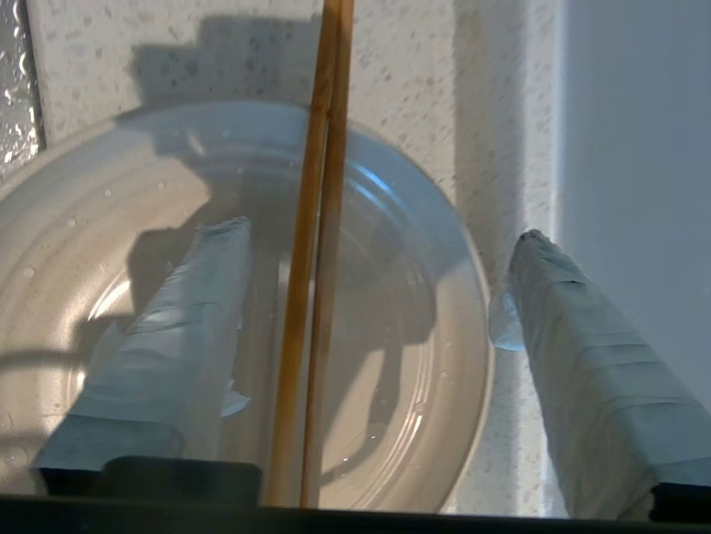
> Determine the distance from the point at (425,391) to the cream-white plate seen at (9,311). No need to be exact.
16 cm
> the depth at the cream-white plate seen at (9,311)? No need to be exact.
14 cm
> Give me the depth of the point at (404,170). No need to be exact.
19 cm
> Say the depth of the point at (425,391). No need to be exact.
21 cm
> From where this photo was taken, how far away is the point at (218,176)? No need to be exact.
17 cm
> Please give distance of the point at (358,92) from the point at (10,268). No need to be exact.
14 cm
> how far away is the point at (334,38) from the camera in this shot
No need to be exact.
18 cm
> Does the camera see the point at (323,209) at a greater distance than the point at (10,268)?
yes
